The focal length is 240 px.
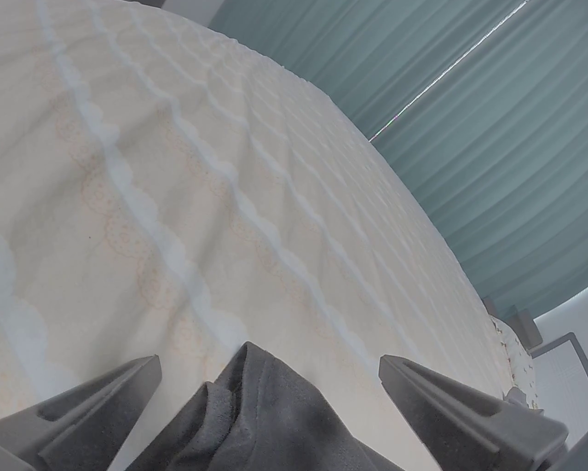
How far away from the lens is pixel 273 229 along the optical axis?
18.3cm

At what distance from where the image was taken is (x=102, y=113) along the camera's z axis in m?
0.122

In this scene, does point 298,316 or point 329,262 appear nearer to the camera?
point 298,316

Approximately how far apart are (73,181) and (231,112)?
7.78 inches

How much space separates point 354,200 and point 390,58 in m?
1.403

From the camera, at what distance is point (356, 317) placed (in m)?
0.198

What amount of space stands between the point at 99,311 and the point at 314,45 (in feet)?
5.960

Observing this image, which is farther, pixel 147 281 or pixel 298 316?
pixel 298 316

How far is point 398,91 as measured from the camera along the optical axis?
49.69 inches

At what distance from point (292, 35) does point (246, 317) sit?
188.1cm

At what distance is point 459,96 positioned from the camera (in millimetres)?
1123

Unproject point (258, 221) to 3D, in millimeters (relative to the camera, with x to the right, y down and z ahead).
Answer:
(-26, -10, 176)

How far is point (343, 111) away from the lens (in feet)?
4.738

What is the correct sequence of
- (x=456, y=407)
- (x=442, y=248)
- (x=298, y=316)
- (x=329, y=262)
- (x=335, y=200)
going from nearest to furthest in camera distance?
(x=456, y=407) < (x=298, y=316) < (x=329, y=262) < (x=335, y=200) < (x=442, y=248)

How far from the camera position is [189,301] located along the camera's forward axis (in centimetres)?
10.8

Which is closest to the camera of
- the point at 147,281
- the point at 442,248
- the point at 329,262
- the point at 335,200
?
the point at 147,281

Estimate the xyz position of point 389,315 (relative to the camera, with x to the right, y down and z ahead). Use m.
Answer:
(0.103, 0.084, 0.241)

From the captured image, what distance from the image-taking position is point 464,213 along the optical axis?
1329 millimetres

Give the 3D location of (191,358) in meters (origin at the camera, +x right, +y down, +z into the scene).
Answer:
(-0.045, 0.055, 0.093)

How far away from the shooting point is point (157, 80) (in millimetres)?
188

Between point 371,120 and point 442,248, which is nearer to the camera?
point 442,248

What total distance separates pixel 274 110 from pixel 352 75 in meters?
1.319

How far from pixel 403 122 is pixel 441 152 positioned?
285 millimetres
